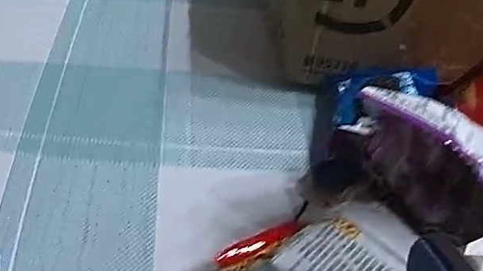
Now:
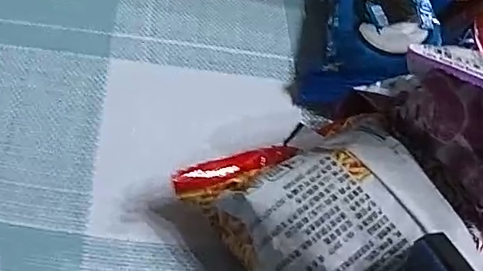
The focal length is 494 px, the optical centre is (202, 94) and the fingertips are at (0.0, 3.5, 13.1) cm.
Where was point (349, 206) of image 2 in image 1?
[349, 257]
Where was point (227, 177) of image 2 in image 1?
[257, 250]
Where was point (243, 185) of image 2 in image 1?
[269, 254]
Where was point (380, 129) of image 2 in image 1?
[366, 197]
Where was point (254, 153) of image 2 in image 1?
[275, 229]
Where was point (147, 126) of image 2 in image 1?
[194, 218]
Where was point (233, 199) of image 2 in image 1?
[264, 265]
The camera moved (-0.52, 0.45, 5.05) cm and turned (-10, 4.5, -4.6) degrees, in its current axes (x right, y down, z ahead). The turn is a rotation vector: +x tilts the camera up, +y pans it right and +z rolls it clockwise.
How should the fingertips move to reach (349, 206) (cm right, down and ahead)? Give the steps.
Same point in image 1: (349, 257)
Lens distortion: noticeable, but triangulation still works here
With the camera's turn undone = (349, 257) rotated by (10, -4.5, 4.6) degrees = (293, 173)
Parallax in x = 293 - 349 = -56 px
Pixels from centre = 293 - 202 = 91 px
Depth = (focal length · move right - pixels from centre · move ahead) / parallax = (494 · (-0.52) - 91 · 5.05) / (-56) = (-256.88 - 459.55) / (-56) = -716.43 / (-56) = 12.8 cm
Right of the camera ≈ 4.0 cm
Down from the camera ≈ 3.1 cm
Offset = (right, down, depth) - fingertips = (4.0, 3.1, 12.8) - (0.0, 3.5, 13.1) = (4.0, -0.4, -0.3) cm
Would closing now pinch that exact spot? maybe
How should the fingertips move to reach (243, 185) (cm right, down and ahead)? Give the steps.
Same point in image 1: (269, 254)
Lens distortion: small
With the camera's turn undone = (269, 254) rotated by (10, -4.5, 4.6) degrees = (219, 165)
Parallax in x = 219 - 243 = -24 px
Pixels from centre = 219 - 202 = 17 px
Depth = (focal length · move right - pixels from centre · move ahead) / parallax = (494 · (-0.52) - 17 · 5.05) / (-24) = (-256.88 - 85.85) / (-24) = -342.73 / (-24) = 14.3 cm
Right of the camera = (x - centre x) · depth / focal length = (243 - 202) · 14.3 / 494 = 1.2 cm
Down from the camera = (y - centre y) · depth / focal length = (185 - 94) · 14.3 / 494 = 2.6 cm
Offset = (right, down, depth) - fingertips = (1.2, 2.6, 14.3) - (0.0, 3.5, 13.1) = (1.2, -0.9, 1.2) cm
Would closing now pinch that exact spot? maybe
